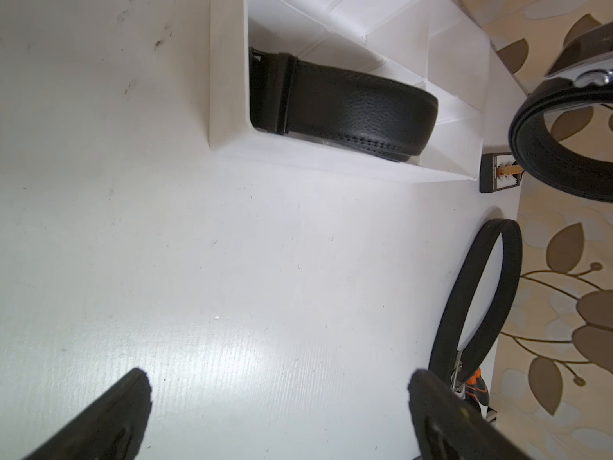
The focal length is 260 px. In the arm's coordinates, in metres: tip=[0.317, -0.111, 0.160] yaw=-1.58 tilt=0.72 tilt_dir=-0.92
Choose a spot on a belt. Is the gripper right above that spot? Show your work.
Belt: at (590, 178)
Spot straight below the gripper: (178, 292)
Gap right in the picture ≈ 0.323 m
Gap up in the picture ≈ 0.089 m
Picture right, in the arm's axes = (cos(yaw), sin(yaw)) = (cos(-1.58), sin(-1.58)) = (-0.009, -1.000)
Picture up, in the arm's axes = (-sin(yaw), cos(yaw)) = (1.000, -0.009)
Move = gap right × picture right + gap up × picture up = 0.323 × (-0.009, -1.000) + 0.089 × (1.000, -0.009) = (0.086, -0.324) m
New position = tip + move = (0.317, -0.111) + (0.086, -0.324) = (0.403, -0.435) m
Distance to move = √(0.086² + (-0.324)²) = 0.335 m
Lined up (within 0.02 m)? 0.335 ≥ 0.02, so no
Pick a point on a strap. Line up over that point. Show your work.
Strap: at (368, 113)
Spot straight below the gripper: (178, 292)
Gap right in the picture ≈ 0.086 m
Gap up in the picture ≈ 0.116 m
Picture right, in the arm's axes = (cos(yaw), sin(yaw)) = (cos(-1.58), sin(-1.58)) = (-0.009, -1.000)
Picture up, in the arm's axes = (-sin(yaw), cos(yaw)) = (1.000, -0.009)
Move = gap right × picture right + gap up × picture up = 0.086 × (-0.009, -1.000) + 0.116 × (1.000, -0.009) = (0.115, -0.087) m
New position = tip + move = (0.317, -0.111) + (0.115, -0.087) = (0.432, -0.198) m
Distance to move = √(0.115² + (-0.087)²) = 0.144 m
Already lined up (within 0.02 m)? 0.144 ≥ 0.02, so no
